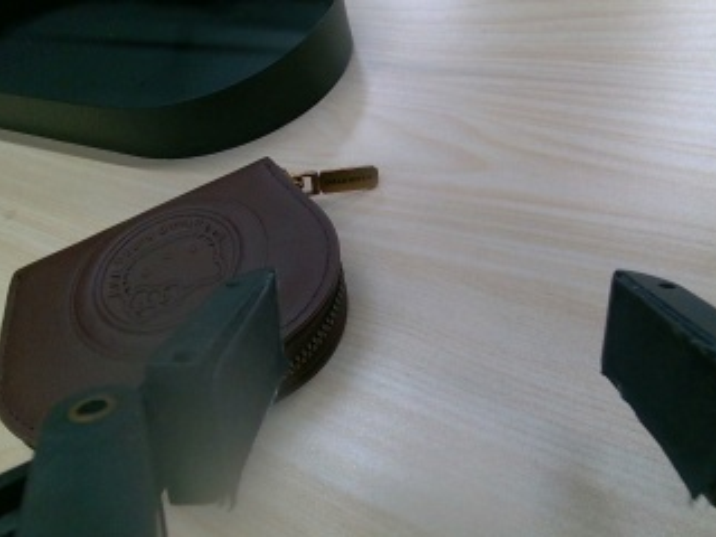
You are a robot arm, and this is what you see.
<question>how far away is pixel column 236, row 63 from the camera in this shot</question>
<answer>Close to 281 mm.</answer>
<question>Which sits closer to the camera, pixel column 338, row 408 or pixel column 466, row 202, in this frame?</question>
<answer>Closer: pixel column 338, row 408</answer>
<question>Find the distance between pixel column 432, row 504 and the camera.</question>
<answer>Looks like 129 mm.</answer>
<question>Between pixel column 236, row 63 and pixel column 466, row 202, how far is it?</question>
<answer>About 170 mm.</answer>
